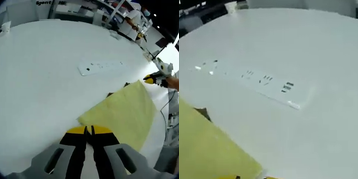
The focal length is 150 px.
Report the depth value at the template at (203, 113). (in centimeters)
About 21.3 centimetres.
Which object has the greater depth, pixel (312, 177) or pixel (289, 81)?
Pixel (289, 81).
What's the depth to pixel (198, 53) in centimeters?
About 41.8 centimetres.
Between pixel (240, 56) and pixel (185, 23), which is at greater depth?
Pixel (185, 23).
